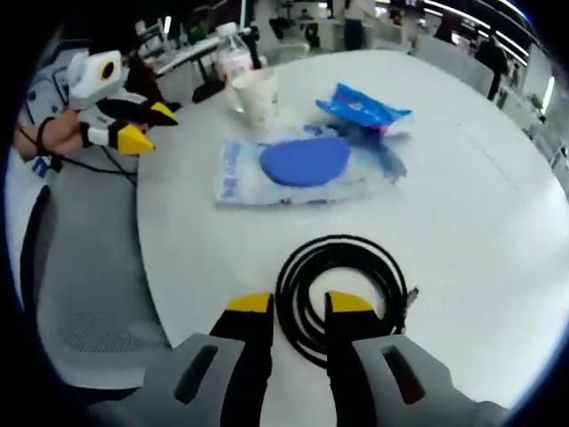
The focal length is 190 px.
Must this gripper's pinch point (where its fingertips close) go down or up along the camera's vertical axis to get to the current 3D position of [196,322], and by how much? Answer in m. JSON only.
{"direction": "down", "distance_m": 0.057}

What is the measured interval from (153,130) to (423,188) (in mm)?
594

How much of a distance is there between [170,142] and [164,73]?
19.6 centimetres

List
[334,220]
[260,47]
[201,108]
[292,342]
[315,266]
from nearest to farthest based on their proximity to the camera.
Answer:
1. [292,342]
2. [315,266]
3. [334,220]
4. [201,108]
5. [260,47]

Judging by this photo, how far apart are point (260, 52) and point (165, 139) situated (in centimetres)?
146.5

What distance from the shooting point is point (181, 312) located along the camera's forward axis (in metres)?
0.150

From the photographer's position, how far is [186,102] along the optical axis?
53.08 inches

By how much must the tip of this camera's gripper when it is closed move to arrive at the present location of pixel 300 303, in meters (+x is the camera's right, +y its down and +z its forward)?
(-0.005, 0.022, 0.013)

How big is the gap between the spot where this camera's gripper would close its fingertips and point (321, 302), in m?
0.034

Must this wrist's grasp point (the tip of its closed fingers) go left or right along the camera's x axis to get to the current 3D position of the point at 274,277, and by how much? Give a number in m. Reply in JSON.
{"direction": "left", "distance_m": 0.028}

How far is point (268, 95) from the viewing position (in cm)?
22.9

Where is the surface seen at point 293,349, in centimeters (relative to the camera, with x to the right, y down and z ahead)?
(0.1, 11.8, 12.8)

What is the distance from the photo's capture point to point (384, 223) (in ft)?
0.579

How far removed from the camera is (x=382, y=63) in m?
0.448

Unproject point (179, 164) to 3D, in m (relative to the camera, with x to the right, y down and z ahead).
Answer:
(-0.188, -0.074, 0.267)

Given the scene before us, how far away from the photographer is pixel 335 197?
18.5cm

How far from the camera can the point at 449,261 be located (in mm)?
143

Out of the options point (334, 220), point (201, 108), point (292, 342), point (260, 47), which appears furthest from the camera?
point (260, 47)

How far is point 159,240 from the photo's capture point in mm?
197

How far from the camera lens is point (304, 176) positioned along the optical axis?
20.2 centimetres

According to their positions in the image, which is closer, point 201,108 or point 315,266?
point 315,266

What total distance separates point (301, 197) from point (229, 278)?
0.108 m

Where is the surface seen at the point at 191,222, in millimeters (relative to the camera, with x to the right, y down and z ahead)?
(-122, 16, 204)

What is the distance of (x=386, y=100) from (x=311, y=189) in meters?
0.282

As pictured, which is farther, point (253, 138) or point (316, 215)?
point (253, 138)

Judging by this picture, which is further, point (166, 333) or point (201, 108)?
point (201, 108)
